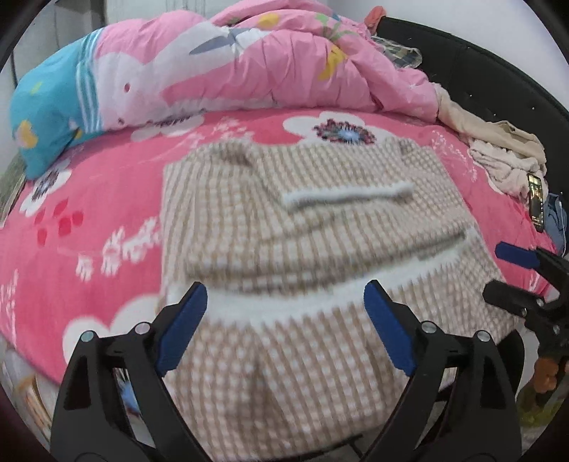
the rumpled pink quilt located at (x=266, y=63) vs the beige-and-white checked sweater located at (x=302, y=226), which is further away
rumpled pink quilt

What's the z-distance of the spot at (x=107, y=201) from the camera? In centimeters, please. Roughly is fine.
27

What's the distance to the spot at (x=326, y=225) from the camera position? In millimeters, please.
222

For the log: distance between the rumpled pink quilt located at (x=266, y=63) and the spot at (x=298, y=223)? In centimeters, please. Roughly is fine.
37

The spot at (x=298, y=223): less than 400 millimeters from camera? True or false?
true

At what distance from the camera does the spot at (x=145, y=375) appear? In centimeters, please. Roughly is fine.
4

